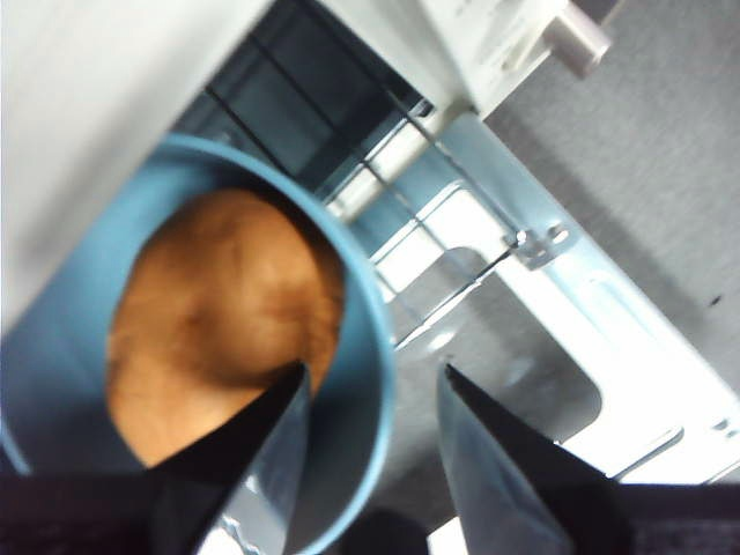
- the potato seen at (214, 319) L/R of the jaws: left
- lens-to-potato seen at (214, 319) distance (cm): 12.5
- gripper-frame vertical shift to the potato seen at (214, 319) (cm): 1.8 up
